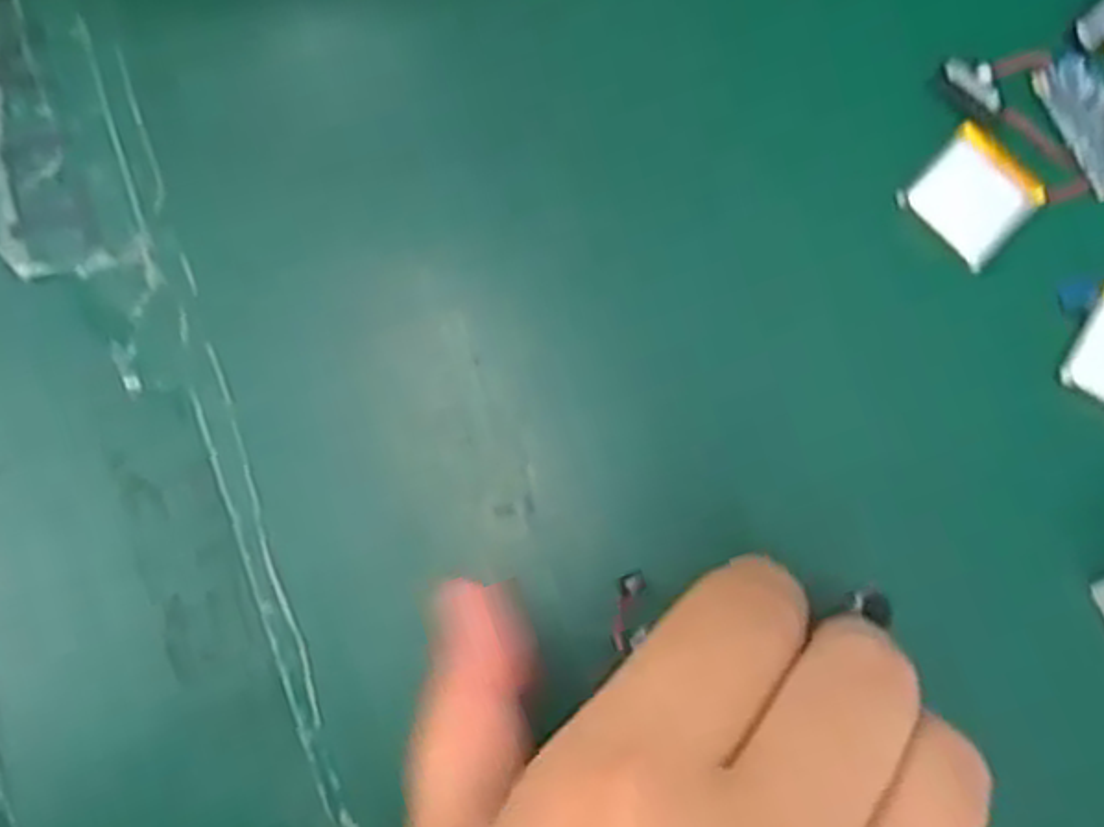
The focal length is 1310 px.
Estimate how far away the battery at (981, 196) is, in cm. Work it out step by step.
Opposite edges: (931, 160), (1013, 237)
True size ≈ 2.2 cm
Size in the image = √((1013 − 931)² + (237 − 160)²) = 112 px
Depth = focal length × true size ÷ size in the image = 1310 × 2.2 ÷ 112 = 25.7 cm
